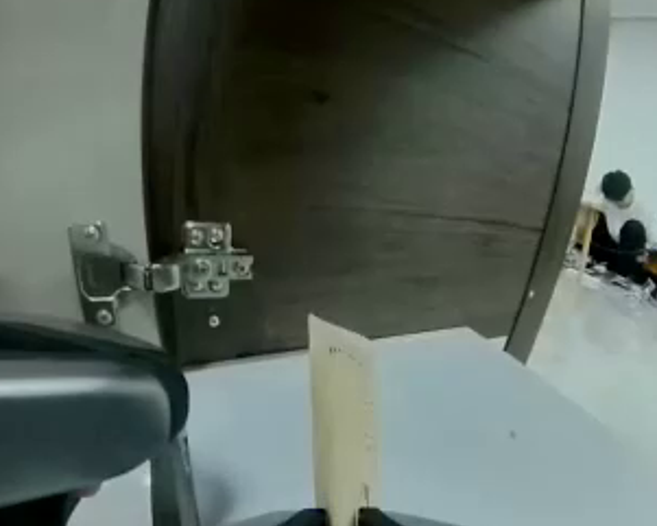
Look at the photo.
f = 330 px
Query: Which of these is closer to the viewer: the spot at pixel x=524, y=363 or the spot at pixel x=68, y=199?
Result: Of the spot at pixel x=524, y=363 and the spot at pixel x=68, y=199, nearest the camera position is the spot at pixel x=68, y=199.
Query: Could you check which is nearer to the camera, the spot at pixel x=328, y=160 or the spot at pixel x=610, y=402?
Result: Measured from the camera, the closer of the spot at pixel x=328, y=160 and the spot at pixel x=610, y=402 is the spot at pixel x=328, y=160.
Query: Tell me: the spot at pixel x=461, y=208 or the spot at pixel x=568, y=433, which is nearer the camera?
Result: When the spot at pixel x=461, y=208 and the spot at pixel x=568, y=433 are compared by distance to the camera, the closer is the spot at pixel x=568, y=433.
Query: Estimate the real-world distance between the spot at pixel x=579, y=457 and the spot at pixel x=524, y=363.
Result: The spot at pixel x=524, y=363 lies at a distance from the spot at pixel x=579, y=457 of about 27.5 centimeters.
